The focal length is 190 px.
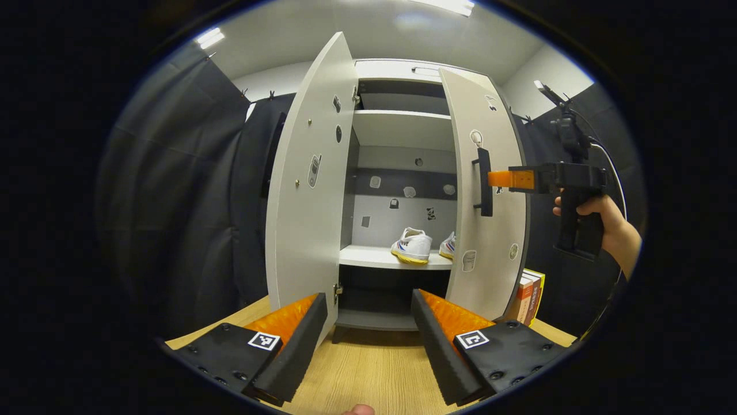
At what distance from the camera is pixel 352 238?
27.90 inches

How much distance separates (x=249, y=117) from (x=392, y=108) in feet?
3.01

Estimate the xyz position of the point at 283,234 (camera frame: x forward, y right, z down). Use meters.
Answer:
(0.185, -0.092, 0.029)

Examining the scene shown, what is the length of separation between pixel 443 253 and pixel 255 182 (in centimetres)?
97.2

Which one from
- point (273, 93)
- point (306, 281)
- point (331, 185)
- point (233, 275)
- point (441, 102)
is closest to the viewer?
point (306, 281)

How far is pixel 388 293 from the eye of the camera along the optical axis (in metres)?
0.63

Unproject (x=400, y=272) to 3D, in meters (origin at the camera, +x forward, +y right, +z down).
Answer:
(0.674, 0.127, 0.270)

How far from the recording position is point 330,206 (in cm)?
34.9

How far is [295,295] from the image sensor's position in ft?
0.67

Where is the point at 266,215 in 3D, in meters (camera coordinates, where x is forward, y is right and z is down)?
(0.170, -0.104, 0.005)

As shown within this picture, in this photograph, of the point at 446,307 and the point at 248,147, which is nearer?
the point at 446,307

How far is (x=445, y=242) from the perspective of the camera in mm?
491

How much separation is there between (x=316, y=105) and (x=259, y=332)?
30.3 cm

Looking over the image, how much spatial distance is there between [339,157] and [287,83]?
4.073 ft

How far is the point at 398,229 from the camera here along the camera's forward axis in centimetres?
69.4

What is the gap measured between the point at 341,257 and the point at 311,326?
1.105 ft

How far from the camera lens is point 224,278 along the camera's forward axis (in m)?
0.66

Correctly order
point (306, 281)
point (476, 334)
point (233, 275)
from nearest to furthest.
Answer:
point (476, 334)
point (306, 281)
point (233, 275)

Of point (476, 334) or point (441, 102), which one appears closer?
point (476, 334)

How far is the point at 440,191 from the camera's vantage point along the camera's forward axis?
26.77 inches

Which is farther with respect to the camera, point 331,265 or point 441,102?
point 441,102

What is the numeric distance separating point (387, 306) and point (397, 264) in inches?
9.28

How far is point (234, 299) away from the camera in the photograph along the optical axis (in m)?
0.70
